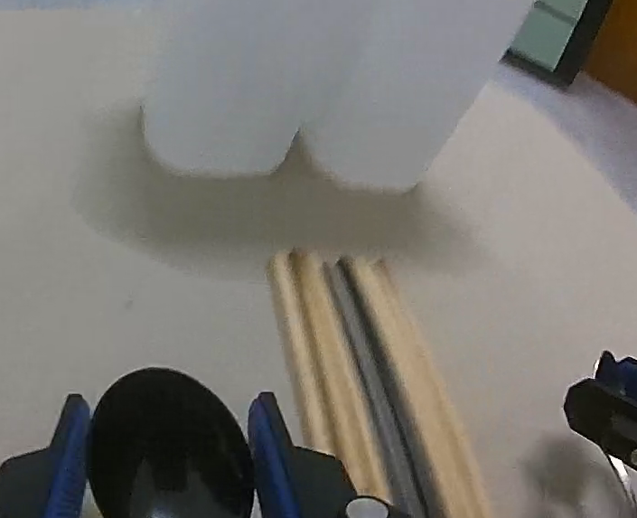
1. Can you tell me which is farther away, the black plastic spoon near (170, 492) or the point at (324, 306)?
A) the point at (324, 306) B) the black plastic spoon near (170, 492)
A
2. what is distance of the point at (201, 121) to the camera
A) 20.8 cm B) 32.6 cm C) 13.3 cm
A
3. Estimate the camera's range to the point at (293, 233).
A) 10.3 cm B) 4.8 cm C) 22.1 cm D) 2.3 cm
C
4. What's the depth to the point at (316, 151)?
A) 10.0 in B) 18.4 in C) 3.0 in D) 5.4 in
A
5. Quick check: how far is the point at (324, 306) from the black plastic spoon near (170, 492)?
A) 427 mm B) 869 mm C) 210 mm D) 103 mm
D
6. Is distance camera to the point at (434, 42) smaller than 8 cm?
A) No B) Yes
A
